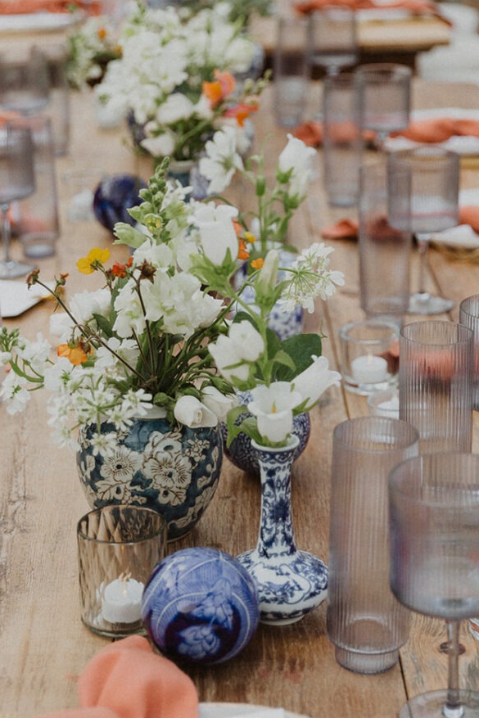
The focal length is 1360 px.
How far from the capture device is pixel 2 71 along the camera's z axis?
232cm

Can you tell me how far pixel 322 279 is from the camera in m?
1.17

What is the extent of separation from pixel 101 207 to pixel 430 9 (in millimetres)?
1713

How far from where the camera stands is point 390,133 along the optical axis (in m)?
2.33

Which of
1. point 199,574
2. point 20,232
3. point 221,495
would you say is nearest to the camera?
point 199,574

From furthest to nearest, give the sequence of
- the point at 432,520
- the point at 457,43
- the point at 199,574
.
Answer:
the point at 457,43
the point at 199,574
the point at 432,520

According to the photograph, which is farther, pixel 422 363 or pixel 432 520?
pixel 422 363

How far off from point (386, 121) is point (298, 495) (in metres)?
1.08

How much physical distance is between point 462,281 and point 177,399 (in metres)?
0.82

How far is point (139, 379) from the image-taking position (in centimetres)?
119

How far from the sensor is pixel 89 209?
2189 millimetres

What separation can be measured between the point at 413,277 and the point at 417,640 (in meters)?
0.87

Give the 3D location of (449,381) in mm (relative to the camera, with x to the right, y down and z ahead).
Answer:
(188, 20, 1216)

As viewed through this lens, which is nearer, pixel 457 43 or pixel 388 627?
pixel 388 627

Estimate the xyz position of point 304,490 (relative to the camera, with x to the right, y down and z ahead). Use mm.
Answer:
(65, 132, 1366)

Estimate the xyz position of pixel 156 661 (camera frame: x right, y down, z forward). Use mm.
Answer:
(-61, 222, 1011)

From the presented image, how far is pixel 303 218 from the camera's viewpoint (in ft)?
7.21

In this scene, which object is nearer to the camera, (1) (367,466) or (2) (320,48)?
(1) (367,466)

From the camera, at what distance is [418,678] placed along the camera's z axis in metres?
1.07

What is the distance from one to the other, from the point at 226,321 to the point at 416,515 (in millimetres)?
334

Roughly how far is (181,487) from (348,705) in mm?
259

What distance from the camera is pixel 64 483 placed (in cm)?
138

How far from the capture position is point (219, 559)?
1.07 meters
